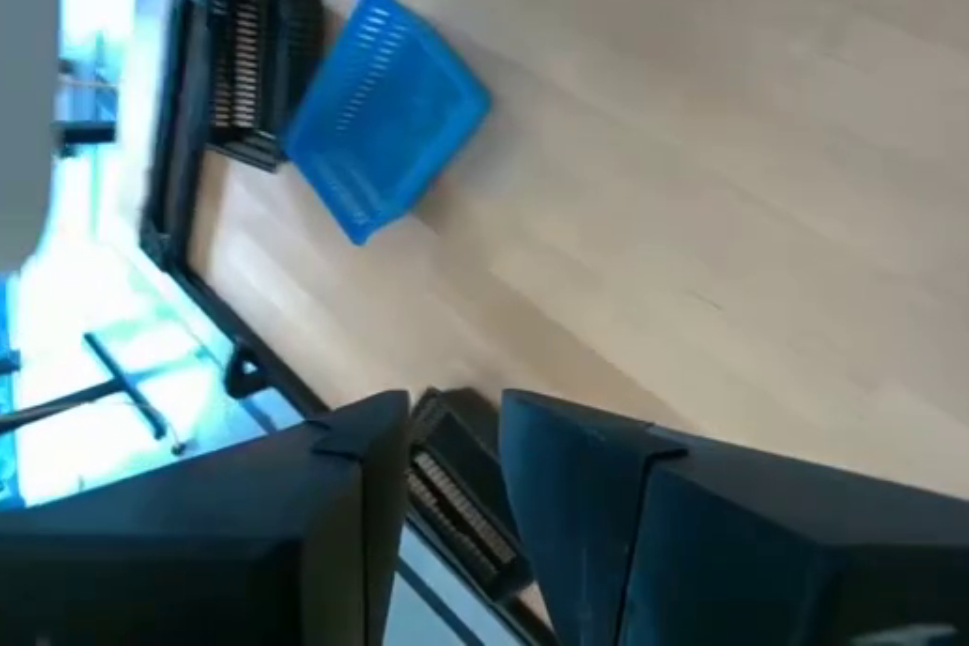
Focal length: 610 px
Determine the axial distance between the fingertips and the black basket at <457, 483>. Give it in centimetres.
~35.6 centimeters.
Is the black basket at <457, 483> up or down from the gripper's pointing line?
Down.
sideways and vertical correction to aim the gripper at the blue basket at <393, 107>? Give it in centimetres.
1.9 centimeters to the left; 4.5 centimeters up.
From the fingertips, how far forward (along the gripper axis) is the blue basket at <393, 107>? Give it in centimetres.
~42.8 centimeters.
